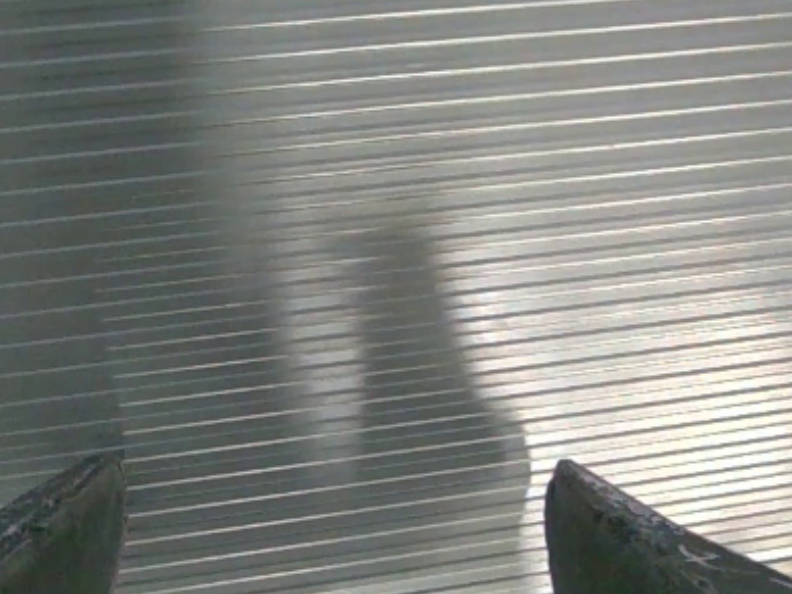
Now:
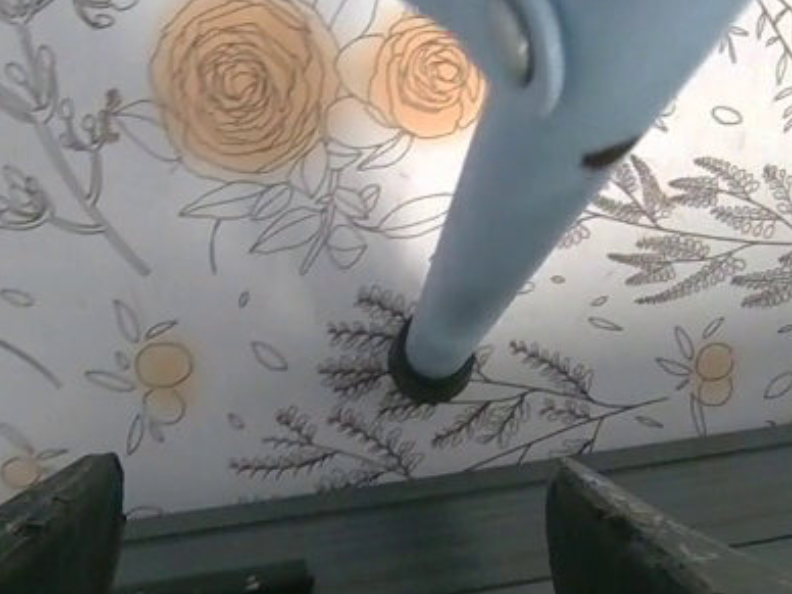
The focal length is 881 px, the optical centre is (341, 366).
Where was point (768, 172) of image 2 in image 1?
out of view
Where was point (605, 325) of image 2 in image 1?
out of view
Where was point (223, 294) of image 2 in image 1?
out of view
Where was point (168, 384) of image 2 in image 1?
out of view
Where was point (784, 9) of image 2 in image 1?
out of view
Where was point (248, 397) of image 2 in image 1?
out of view
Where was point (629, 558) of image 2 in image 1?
on the gripper
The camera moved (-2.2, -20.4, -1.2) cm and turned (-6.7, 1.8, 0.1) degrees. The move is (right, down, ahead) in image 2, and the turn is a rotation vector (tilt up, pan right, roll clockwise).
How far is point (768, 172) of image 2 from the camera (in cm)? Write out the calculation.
Match in image 1: out of view, so can't triangulate
Depth: about 21.2 cm
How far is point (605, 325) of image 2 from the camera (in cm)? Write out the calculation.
Match in image 1: out of view, so can't triangulate
Depth: about 21.7 cm
